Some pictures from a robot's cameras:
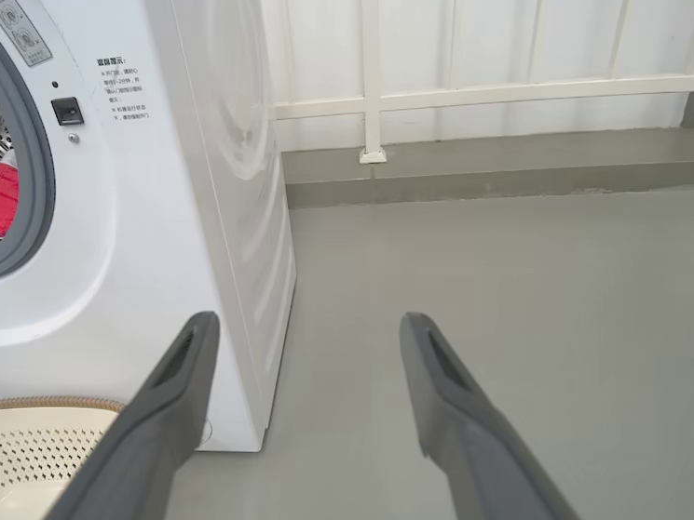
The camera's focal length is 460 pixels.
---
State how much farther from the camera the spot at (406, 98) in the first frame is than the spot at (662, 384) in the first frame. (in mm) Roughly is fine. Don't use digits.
Four hundred ninety-three millimetres.
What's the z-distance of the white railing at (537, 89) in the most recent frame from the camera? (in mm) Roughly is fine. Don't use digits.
One thousand one hundred thirty-seven millimetres.
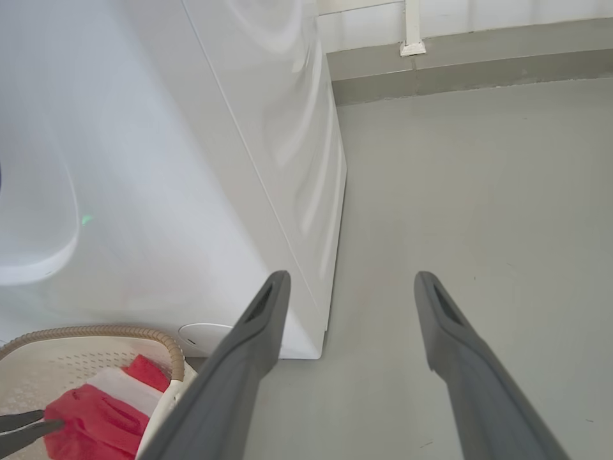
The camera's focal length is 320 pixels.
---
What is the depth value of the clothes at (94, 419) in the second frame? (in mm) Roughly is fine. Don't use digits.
Three hundred fifty millimetres.
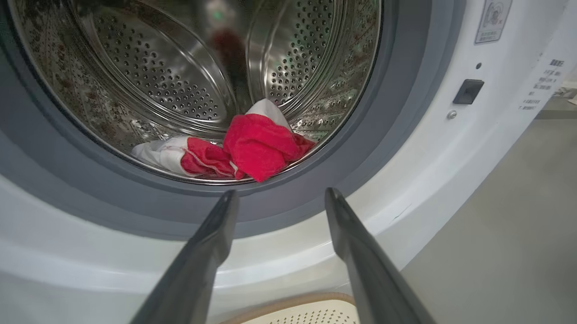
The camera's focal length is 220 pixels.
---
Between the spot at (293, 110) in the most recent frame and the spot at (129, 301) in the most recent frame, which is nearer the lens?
The spot at (129, 301) in the most recent frame.
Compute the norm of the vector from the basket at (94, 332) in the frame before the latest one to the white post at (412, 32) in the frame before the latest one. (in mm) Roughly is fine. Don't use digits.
Nine hundred twenty-five millimetres.
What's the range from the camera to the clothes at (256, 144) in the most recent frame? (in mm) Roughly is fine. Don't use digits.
Two hundred fifty millimetres.
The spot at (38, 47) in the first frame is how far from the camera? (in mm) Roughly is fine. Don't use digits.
Three hundred eighteen millimetres.
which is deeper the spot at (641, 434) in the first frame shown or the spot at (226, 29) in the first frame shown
The spot at (641, 434) in the first frame shown.
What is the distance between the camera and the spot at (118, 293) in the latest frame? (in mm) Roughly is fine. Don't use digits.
Two hundred fifteen millimetres.
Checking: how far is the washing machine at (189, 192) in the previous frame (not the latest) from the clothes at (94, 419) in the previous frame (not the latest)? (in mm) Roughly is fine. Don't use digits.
Three hundred thirteen millimetres.
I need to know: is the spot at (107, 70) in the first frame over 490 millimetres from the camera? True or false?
False.
